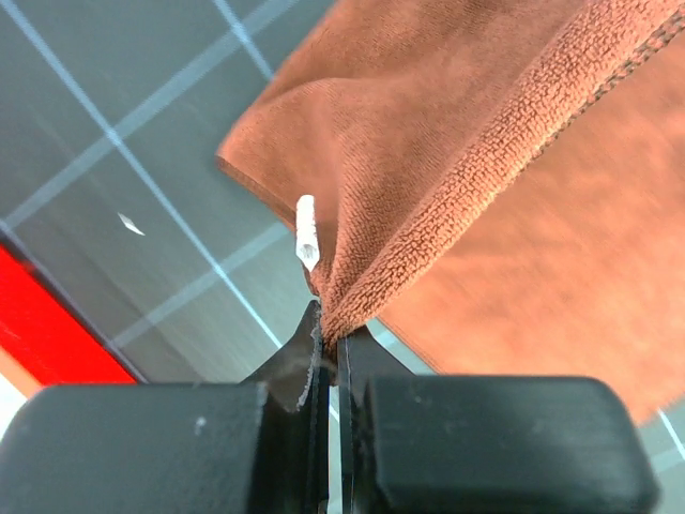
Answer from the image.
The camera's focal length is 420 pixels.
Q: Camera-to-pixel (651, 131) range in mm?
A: 260 mm
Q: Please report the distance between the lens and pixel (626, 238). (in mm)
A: 280 mm
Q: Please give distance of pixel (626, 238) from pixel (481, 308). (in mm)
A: 107 mm
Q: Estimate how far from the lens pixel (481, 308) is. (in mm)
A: 296 mm
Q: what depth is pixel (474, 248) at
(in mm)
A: 284 mm
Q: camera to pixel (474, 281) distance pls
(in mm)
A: 290 mm
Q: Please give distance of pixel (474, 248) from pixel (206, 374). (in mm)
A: 216 mm
